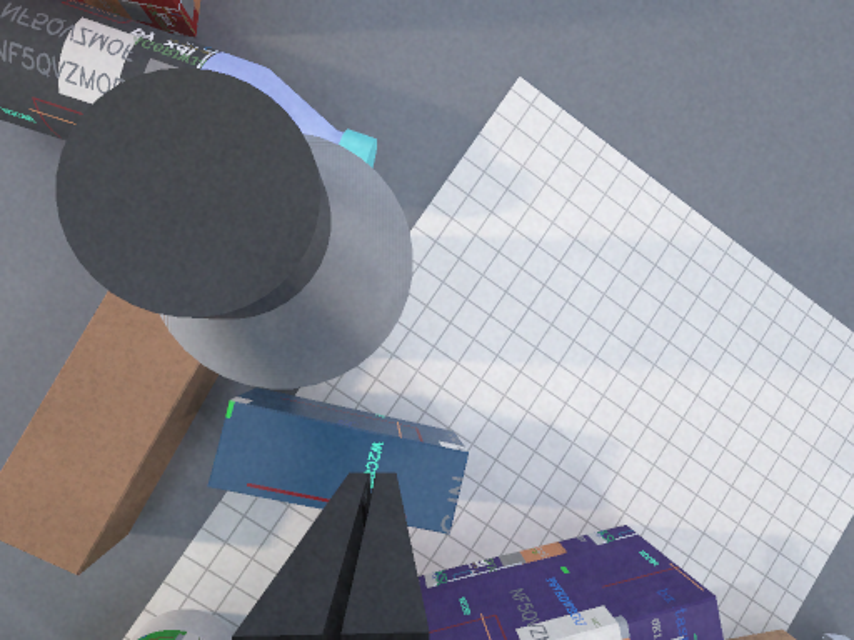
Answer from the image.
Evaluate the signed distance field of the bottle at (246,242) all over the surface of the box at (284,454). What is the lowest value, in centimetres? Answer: 2.2
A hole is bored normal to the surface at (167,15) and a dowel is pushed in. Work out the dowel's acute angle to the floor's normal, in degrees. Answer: 90
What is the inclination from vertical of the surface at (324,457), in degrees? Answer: 90
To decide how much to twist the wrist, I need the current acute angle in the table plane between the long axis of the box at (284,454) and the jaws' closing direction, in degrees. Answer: 14
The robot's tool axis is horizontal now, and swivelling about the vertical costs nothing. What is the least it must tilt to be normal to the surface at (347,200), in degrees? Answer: 27
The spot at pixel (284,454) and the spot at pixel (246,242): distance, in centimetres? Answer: 14.7
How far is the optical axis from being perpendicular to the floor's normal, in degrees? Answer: 84
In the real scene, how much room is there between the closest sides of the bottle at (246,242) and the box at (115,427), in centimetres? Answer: 0.8
